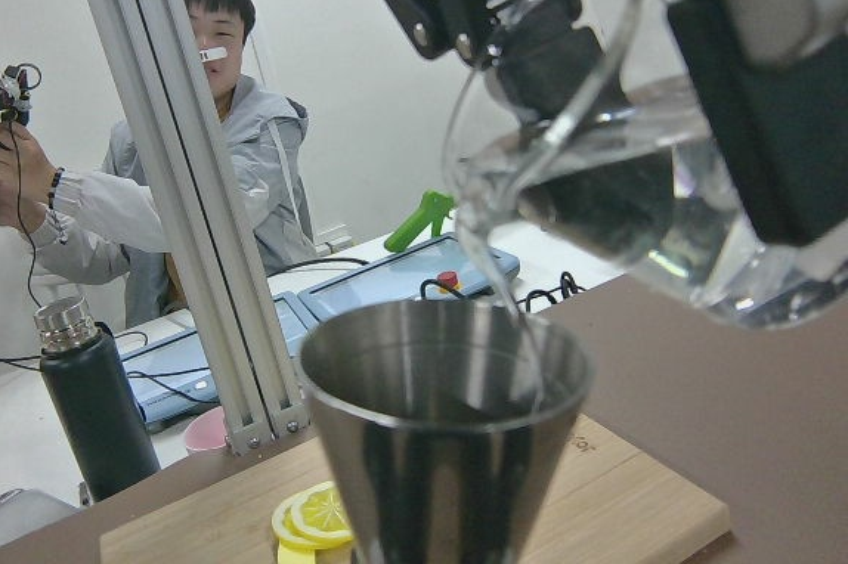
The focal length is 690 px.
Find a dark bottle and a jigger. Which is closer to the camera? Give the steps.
Dark bottle: pixel (81, 368), depth ≈ 64.6 cm
Jigger: pixel (442, 437), depth ≈ 12.7 cm
Depths: 12.7 < 64.6
Closer to the camera: jigger
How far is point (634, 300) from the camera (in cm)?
65.6
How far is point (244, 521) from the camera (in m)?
0.456
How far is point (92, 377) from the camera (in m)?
0.651
